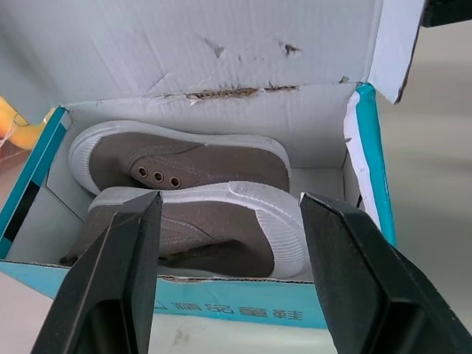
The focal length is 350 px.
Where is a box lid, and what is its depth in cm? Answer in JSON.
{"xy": [54, 39], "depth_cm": 20.4}
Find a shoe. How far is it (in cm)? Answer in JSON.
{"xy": [135, 154], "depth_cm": 23.4}
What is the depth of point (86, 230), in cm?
22.9
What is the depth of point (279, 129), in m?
0.237
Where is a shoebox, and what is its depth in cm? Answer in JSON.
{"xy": [280, 57], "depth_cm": 19.0}
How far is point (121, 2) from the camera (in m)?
0.178
